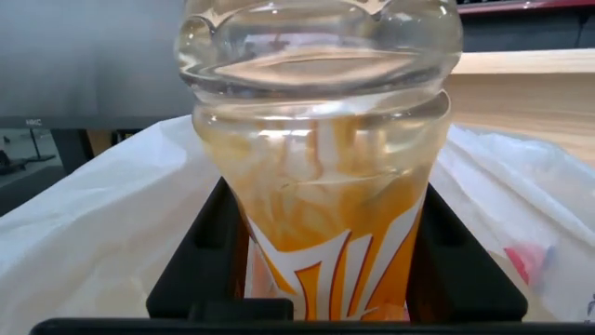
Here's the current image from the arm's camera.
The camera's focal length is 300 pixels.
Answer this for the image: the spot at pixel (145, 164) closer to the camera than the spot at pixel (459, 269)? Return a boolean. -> false
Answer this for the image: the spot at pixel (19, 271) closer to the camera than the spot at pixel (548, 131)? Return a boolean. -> true
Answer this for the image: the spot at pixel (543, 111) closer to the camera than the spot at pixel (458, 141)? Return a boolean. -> false
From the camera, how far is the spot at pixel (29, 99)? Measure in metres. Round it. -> around 0.38 meters
